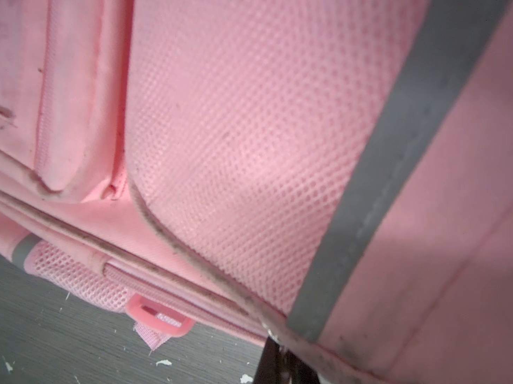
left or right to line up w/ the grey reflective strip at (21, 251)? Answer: left
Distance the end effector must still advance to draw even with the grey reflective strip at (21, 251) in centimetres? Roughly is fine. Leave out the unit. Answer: 5
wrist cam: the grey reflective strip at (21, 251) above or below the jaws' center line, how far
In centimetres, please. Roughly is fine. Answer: up by 1
